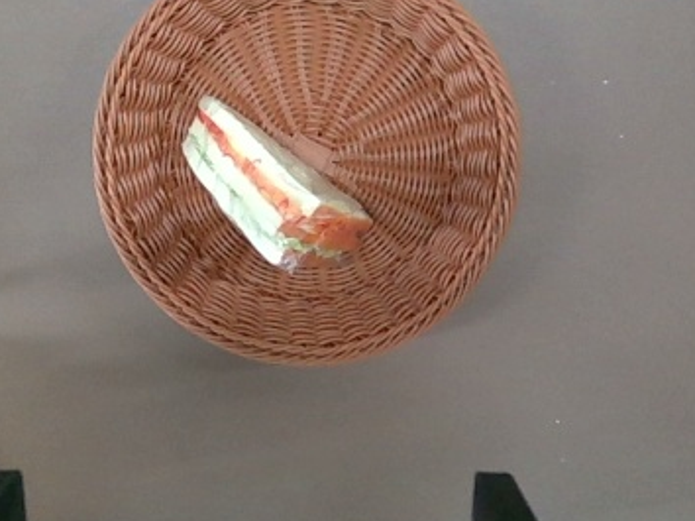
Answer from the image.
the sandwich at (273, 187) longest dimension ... 141 mm
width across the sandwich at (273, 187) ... 59 mm
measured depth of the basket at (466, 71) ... 520 mm
